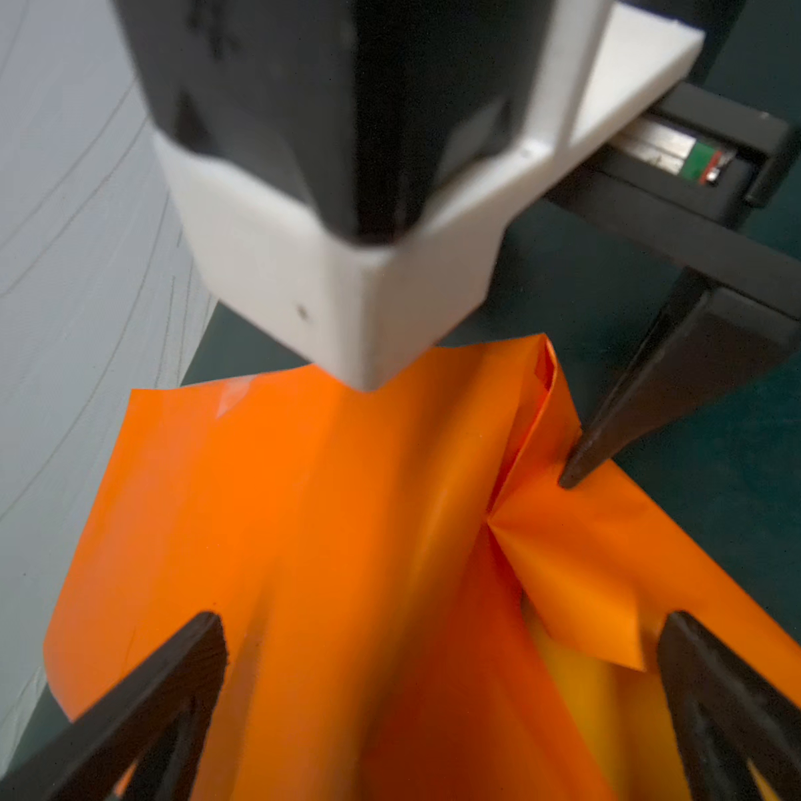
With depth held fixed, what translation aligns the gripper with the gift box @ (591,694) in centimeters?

Right: 4.1 cm, then down: 3.7 cm.

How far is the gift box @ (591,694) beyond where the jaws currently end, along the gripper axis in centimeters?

Roughly 1.2 cm.

